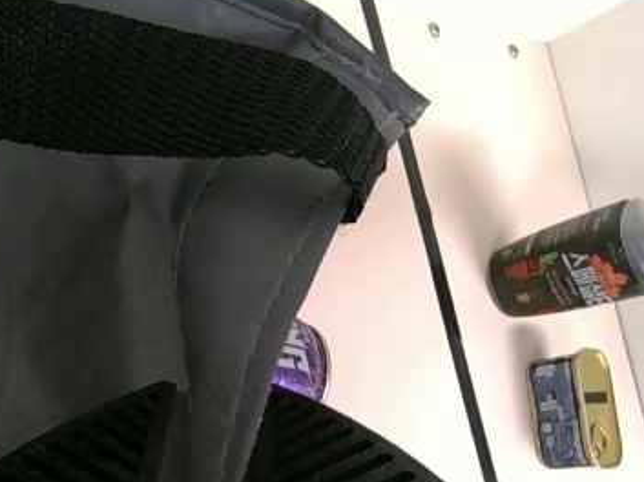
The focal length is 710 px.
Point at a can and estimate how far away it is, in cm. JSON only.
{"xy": [570, 389], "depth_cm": 57.4}
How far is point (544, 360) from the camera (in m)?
0.595
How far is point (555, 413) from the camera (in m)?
0.582
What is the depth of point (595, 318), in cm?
70.9
